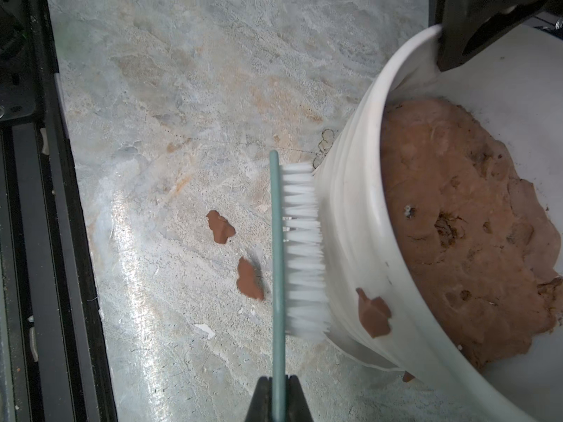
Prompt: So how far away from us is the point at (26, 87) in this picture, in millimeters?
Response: 217

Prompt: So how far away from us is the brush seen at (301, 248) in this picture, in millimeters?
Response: 96

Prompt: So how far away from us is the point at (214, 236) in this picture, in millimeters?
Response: 237

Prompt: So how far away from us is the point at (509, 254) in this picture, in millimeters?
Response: 145

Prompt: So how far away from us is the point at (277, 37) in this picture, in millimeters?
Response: 273

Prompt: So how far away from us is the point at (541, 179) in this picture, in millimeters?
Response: 171

